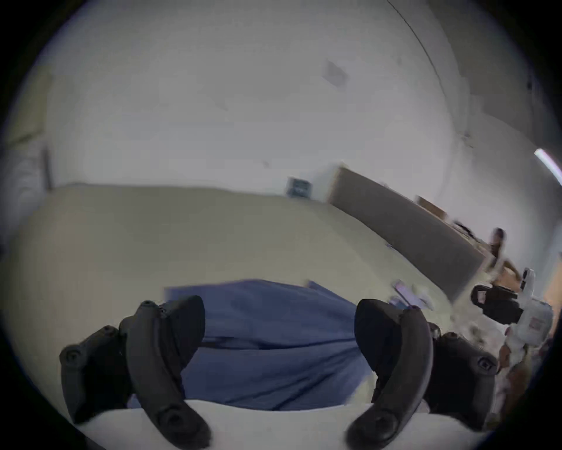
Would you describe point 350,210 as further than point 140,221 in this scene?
Yes

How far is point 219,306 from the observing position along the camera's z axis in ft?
1.001

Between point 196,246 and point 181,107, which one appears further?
point 181,107

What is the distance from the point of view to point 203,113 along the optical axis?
68.8 centimetres

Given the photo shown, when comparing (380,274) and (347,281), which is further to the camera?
(380,274)

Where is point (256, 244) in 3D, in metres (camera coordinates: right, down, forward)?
(-0.083, 0.064, 0.547)

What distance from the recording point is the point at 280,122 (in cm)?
90.2

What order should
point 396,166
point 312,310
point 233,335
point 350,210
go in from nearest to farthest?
point 233,335 → point 312,310 → point 350,210 → point 396,166

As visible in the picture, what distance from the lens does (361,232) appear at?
35.01 inches

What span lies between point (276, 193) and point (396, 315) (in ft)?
3.714

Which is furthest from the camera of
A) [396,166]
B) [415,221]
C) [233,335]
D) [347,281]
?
[396,166]

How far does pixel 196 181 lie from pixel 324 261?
2.662ft

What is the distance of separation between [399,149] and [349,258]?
171.7 cm

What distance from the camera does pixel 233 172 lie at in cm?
94.8

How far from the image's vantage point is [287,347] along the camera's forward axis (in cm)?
26.8

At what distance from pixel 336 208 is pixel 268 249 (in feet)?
2.660

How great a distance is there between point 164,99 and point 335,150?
120.5 cm

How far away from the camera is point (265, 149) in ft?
3.141

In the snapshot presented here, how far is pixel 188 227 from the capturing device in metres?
0.512

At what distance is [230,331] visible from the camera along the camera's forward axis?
0.265m

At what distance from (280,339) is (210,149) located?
3.049 ft

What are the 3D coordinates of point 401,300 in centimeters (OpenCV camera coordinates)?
(43.8, 27.4, 46.5)

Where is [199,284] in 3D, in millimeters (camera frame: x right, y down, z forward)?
(-190, 135, 341)
